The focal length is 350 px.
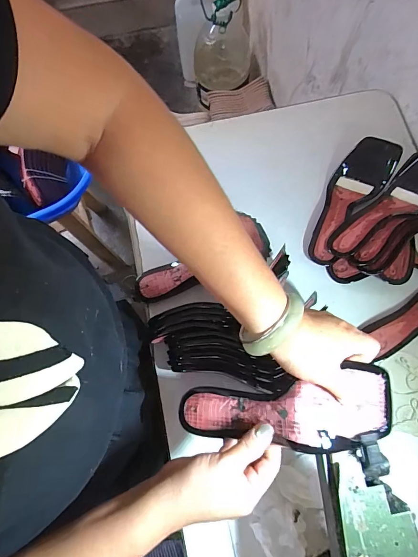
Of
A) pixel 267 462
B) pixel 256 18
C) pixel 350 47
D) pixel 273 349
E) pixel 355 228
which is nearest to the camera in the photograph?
pixel 273 349

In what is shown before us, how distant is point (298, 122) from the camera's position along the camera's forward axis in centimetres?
64.4

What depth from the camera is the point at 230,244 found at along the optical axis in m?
0.279

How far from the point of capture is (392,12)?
0.622 m

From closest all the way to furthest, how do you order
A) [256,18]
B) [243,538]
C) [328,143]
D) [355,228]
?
[243,538]
[355,228]
[328,143]
[256,18]

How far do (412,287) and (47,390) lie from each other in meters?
0.554

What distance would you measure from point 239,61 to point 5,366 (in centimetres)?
166.4

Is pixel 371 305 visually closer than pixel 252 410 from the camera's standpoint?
No

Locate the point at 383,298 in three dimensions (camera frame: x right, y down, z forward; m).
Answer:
(0.278, 0.031, 0.549)

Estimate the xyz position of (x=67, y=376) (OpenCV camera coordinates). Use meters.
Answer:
(-0.081, 0.056, 0.197)

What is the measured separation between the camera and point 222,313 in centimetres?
49.9

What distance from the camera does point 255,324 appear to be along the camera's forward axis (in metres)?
0.299

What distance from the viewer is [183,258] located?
0.290m

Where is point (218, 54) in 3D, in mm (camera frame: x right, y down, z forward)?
(35, -843, 1299)

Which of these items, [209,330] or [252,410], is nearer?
[252,410]

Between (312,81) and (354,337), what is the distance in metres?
0.900

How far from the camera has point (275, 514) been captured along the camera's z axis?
0.458m

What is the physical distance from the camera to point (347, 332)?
0.324 m

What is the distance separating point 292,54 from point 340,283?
0.872 m

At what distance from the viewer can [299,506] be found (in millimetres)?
471

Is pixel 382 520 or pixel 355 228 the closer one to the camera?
pixel 382 520

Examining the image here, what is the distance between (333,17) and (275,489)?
3.236 feet

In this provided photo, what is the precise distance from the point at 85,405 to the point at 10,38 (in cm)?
24.5
